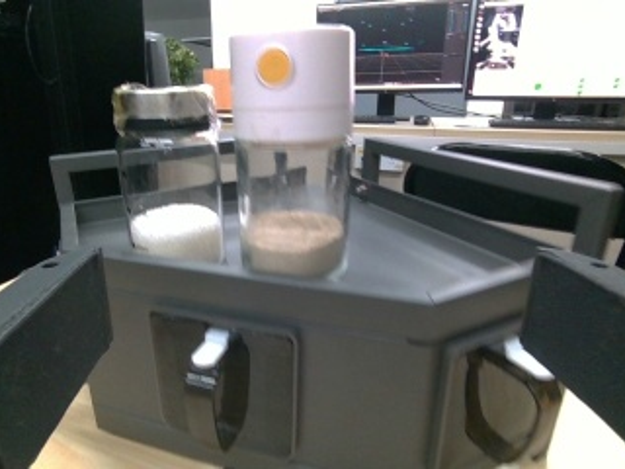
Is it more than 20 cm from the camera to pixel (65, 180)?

Yes

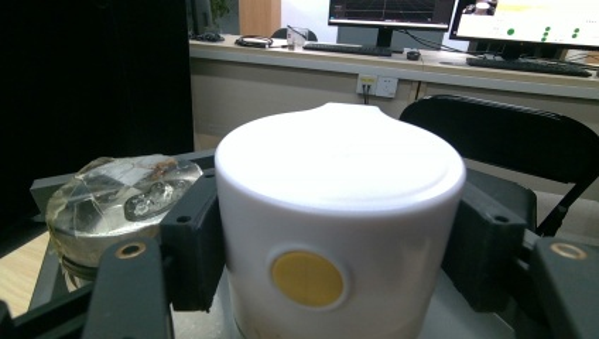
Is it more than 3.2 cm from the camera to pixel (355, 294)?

Yes

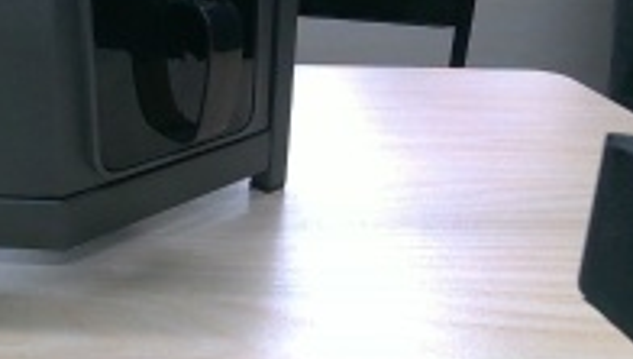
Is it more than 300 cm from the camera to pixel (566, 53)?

No

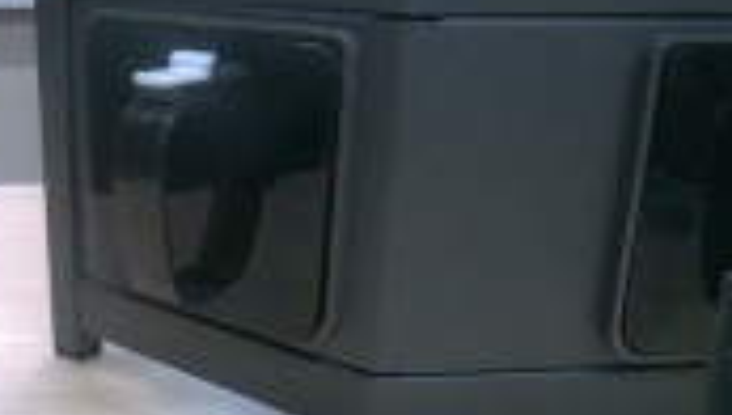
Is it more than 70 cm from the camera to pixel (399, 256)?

No

